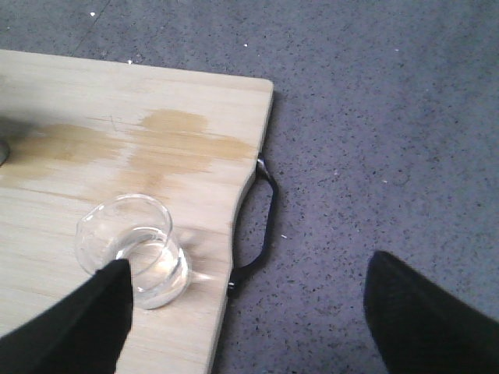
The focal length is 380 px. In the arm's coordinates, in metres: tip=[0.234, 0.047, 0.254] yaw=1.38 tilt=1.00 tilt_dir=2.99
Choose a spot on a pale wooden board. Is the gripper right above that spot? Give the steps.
Pale wooden board: at (97, 130)
Spot straight below the gripper: (269, 370)
Gap right in the picture: about -0.130 m
Gap up in the picture: about 0.178 m
Picture right, in the arm's axes = (cos(yaw), sin(yaw)) = (cos(1.38), sin(1.38)) = (0.190, 0.982)
Picture up, in the arm's axes = (-sin(yaw), cos(yaw)) = (-0.982, 0.190)
Move = gap right * picture right + gap up * picture up = -0.130 * (0.190, 0.982) + 0.178 * (-0.982, 0.190) = (-0.199, -0.094) m
New position = tip + move = (0.234, 0.047) + (-0.199, -0.094) = (0.035, -0.047) m
Distance to move = sqrt((-0.199)^2 + (-0.094)^2) = 0.220 m
Lined up (within 0.02 m)? 0.220 >= 0.02, so no
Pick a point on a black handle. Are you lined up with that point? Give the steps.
Black handle: at (242, 273)
Spot straight below the gripper: (269, 370)
Gap right in the picture: about -0.015 m
Gap up in the picture: about 0.054 m
Picture right, in the arm's axes = (cos(yaw), sin(yaw)) = (cos(1.38), sin(1.38)) = (0.190, 0.982)
Picture up, in the arm's axes = (-sin(yaw), cos(yaw)) = (-0.982, 0.190)
Move = gap right * picture right + gap up * picture up = -0.015 * (0.190, 0.982) + 0.054 * (-0.982, 0.190) = (-0.056, -0.004) m
New position = tip + move = (0.234, 0.047) + (-0.056, -0.004) = (0.178, 0.043) m
Distance to move = sqrt((-0.056)^2 + (-0.004)^2) = 0.056 m
Lined up (within 0.02 m)? 0.056 >= 0.02, so no
